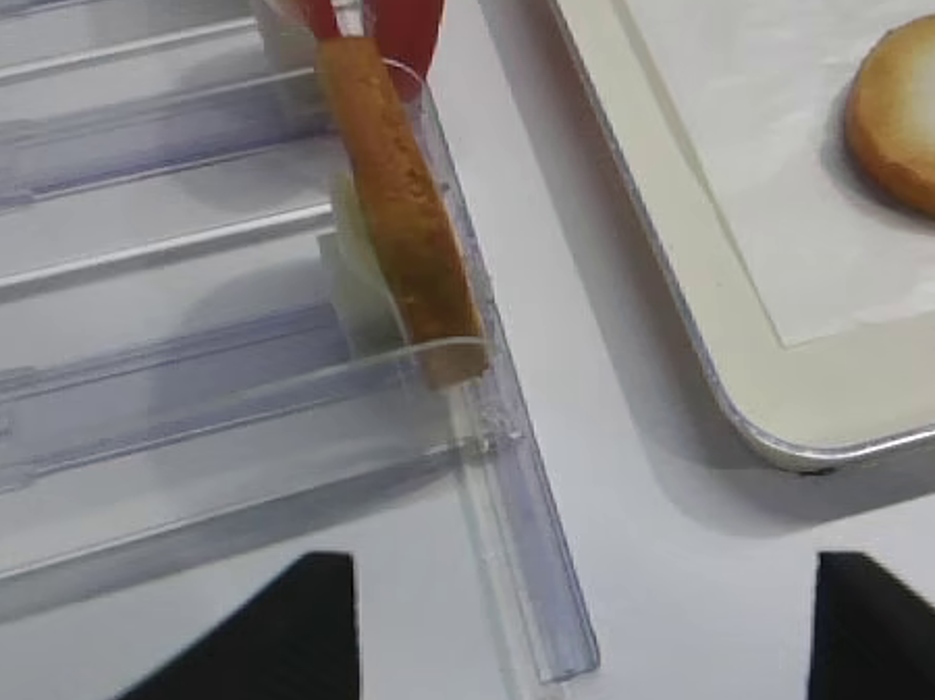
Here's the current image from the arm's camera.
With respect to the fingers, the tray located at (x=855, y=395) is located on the right.
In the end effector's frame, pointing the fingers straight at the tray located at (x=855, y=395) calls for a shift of 3.4 inches right and 1.8 inches down.
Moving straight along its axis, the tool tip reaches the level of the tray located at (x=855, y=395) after 7.4 inches.
